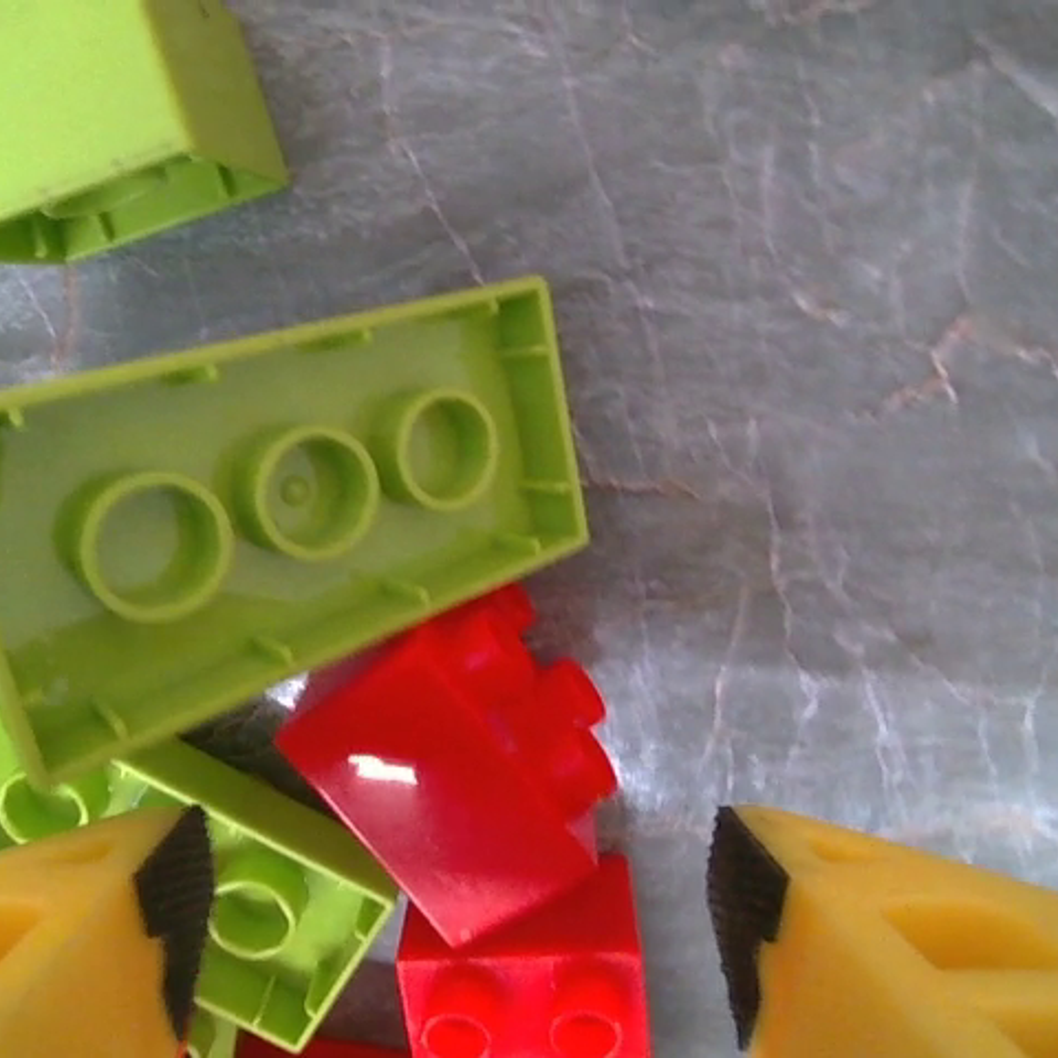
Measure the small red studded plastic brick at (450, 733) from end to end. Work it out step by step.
Physical span ~ 3.2 cm
Edge pixels: (383, 647), (570, 886)
Span in the image = sqrt((570 - 383)**2 + (886 - 647)**2) = 303 px
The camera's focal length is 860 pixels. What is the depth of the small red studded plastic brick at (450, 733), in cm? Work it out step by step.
Distance = focal length * physical span / span in the image = 860 * 3.2 / 303 = 9.1 cm
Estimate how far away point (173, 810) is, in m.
0.09
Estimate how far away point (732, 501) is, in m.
0.11
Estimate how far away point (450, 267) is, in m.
0.10
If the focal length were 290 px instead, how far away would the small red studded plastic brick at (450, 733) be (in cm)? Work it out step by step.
Distance = focal length * physical span / span in the image = 290 * 3.2 / 303 = 3.1 cm
